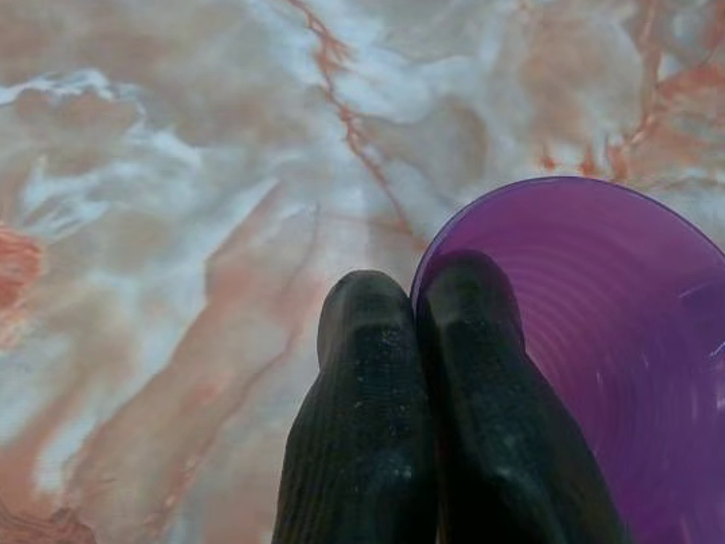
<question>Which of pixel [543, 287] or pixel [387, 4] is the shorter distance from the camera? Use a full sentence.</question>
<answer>Of pixel [543, 287] and pixel [387, 4], the shallower in depth is pixel [543, 287].</answer>
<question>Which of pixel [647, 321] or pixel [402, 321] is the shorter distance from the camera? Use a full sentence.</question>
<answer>Of pixel [647, 321] and pixel [402, 321], the shallower in depth is pixel [402, 321].</answer>
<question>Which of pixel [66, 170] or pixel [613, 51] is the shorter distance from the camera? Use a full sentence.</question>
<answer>Of pixel [66, 170] and pixel [613, 51], the shallower in depth is pixel [66, 170].</answer>
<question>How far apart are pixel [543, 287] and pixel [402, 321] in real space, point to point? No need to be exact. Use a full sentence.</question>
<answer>A straight line from pixel [543, 287] to pixel [402, 321] would be 69 millimeters long.</answer>
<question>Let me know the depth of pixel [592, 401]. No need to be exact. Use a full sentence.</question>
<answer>The distance between the lens and pixel [592, 401] is 140 millimeters.</answer>
